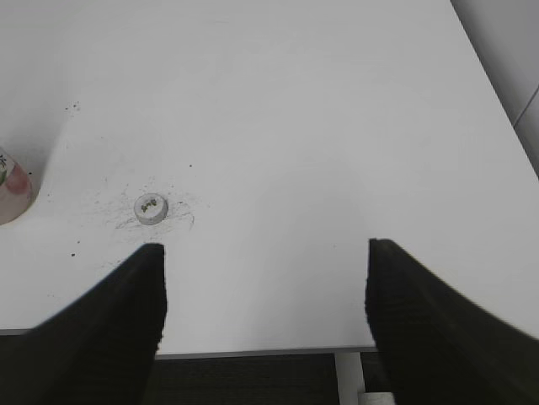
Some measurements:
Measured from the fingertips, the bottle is 14 inches away.
